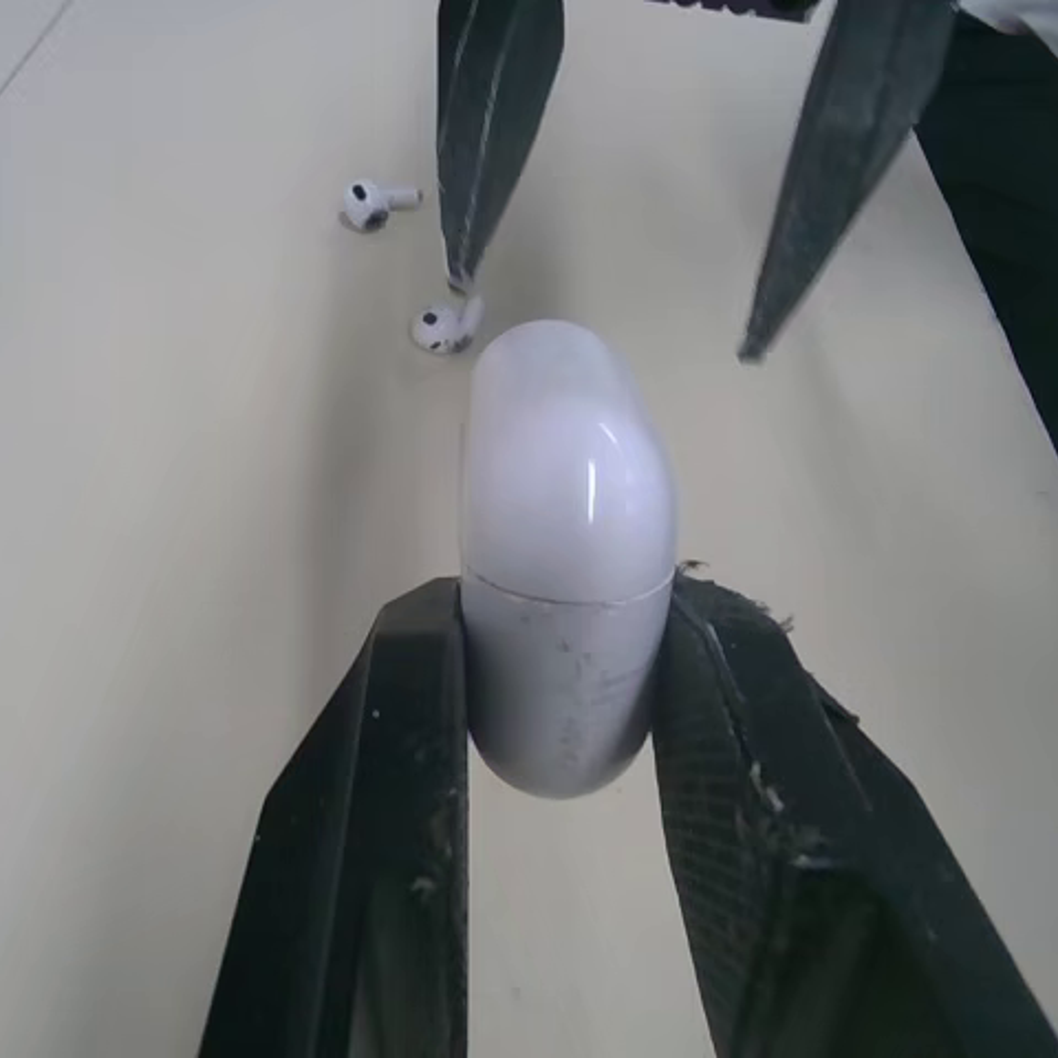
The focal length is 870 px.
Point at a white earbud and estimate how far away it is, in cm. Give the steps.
Pixel: (369, 203)
Opposite edges: (344, 206), (417, 206)
Span in pixels = 417 - 344 = 73 px
Real span ≈ 2.4 cm
Depth = focal length × real span / span in pixels = 870 × 2.4 / 73 = 28.6 cm
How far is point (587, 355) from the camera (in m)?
0.088
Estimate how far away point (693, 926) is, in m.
0.073
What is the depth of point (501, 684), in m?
0.080
